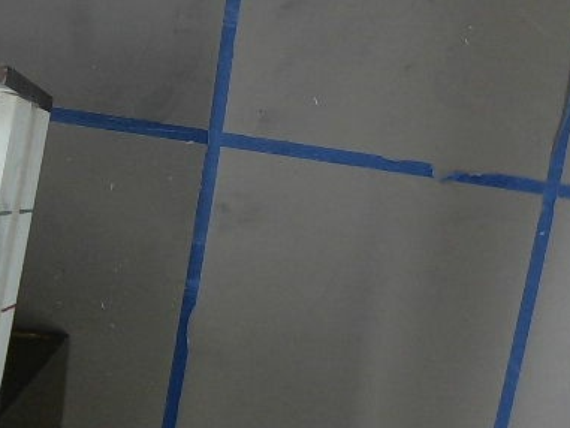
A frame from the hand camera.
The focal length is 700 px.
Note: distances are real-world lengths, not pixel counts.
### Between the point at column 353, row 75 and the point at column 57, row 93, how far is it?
204 mm

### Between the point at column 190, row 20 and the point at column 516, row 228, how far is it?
269 mm

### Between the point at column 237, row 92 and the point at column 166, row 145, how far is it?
61 mm

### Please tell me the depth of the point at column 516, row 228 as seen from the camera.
501 mm

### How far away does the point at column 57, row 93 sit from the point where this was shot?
469 mm

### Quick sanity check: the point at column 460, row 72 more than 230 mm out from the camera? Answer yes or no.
yes

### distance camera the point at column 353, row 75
481 mm

